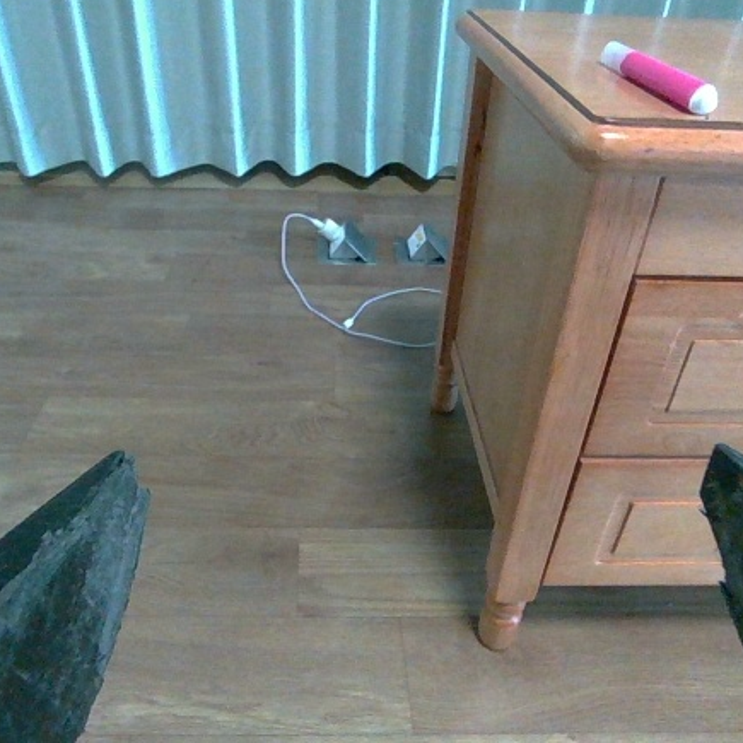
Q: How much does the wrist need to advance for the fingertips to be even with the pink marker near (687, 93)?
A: Roughly 31.5 cm.
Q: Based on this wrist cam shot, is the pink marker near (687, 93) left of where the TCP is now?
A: No.
